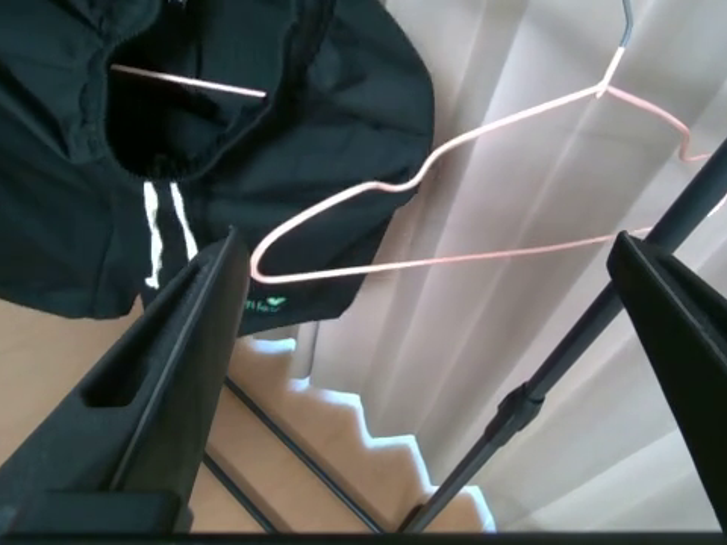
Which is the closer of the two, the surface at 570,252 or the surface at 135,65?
The surface at 135,65
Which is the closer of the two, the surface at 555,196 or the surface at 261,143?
The surface at 261,143
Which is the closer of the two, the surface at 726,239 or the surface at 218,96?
The surface at 218,96
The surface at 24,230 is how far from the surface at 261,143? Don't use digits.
Two hundred fifty-eight millimetres
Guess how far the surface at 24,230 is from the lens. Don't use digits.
Five hundred eight millimetres
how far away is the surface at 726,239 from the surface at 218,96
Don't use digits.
Five hundred ninety-two millimetres
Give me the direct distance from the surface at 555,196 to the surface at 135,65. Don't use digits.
Five hundred twenty-six millimetres
